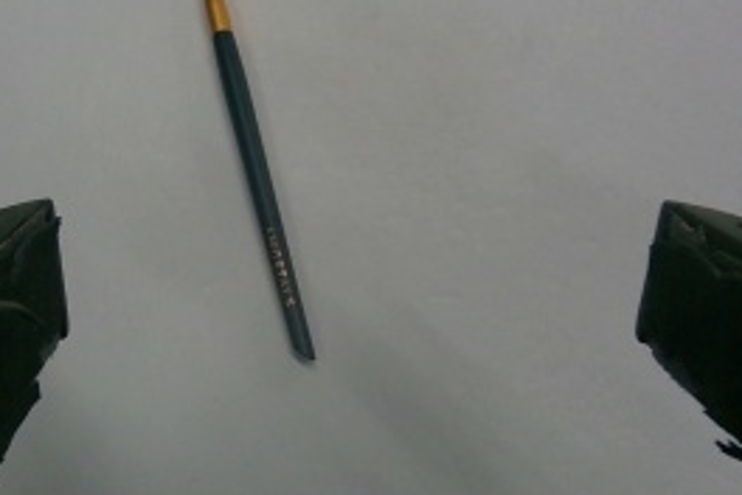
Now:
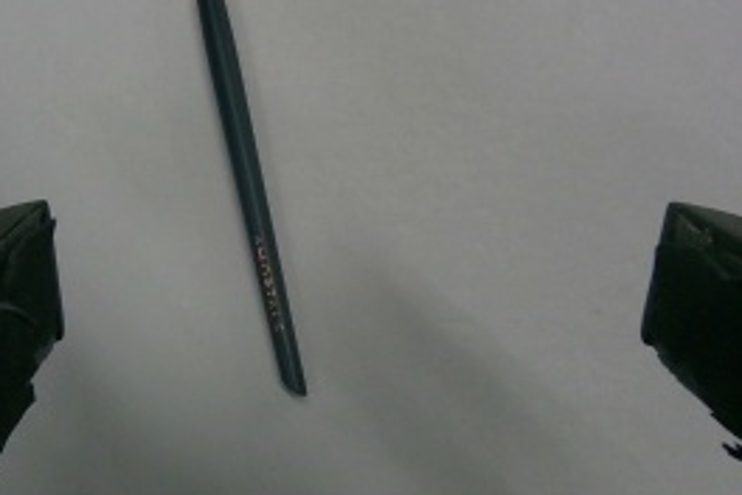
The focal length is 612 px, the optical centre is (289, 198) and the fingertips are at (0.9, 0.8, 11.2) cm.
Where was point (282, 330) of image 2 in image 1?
[292, 305]
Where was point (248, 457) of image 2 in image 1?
[263, 415]
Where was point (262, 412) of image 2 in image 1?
[275, 376]
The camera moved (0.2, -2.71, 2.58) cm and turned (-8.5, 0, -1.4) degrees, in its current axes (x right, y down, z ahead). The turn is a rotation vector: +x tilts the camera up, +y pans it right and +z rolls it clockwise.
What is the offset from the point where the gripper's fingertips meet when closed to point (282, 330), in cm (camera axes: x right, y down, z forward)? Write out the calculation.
In image 1: (292, 305)
Lens distortion: small
Corrected for the turn = (292, 305) rotated by (8.5, 0, 1.4) degrees = (290, 213)
Parallax in y = 213 - 330 = -117 px
Pixels from centre = 213 - 198 = 15 px
Depth = (focal length * move down - pixels from centre * move ahead) / parallax = (612 * (-2.71) - 15 * 2.58) / (-117) = (-1658.52 - 38.7) / (-117) = -1697.22 / (-117) = 14.5 cm
Right of the camera = (x - centre x) * depth / focal length = (282 - 289) * 14.5 / 612 = -0.2 cm
Down from the camera = (y - centre y) * depth / focal length = (330 - 198) * 14.5 / 612 = 3.1 cm
Offset = (right, down, depth) - fingertips = (-0.2, 3.1, 14.5) - (0.9, 0.8, 11.2) = (-1.1, 2.3, 3.3) cm
If I closed now, would that point be between the fingertips? no
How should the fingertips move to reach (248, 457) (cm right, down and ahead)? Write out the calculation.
In image 1: (263, 415)
Lens distortion: small
Corrected for the turn = (263, 415) rotated by (8.5, 0, 1.4) degrees = (260, 317)
Parallax in y = 317 - 457 = -140 px
Pixels from centre = 317 - 198 = 119 px
Depth = (focal length * move down - pixels from centre * move ahead) / parallax = (612 * (-2.71) - 119 * 2.58) / (-140) = (-1658.52 - 307.02) / (-140) = -1965.54 / (-140) = 14.0 cm
Right of the camera = (x - centre x) * depth / focal length = (248 - 289) * 14.0 / 612 = -0.9 cm
Down from the camera = (y - centre y) * depth / focal length = (457 - 198) * 14.0 / 612 = 5.9 cm
Offset = (right, down, depth) - fingertips = (-0.9, 5.9, 14.0) - (0.9, 0.8, 11.2) = (-1.8, 5.1, 2.8) cm
If I closed now, would that point be between the fingertips? no
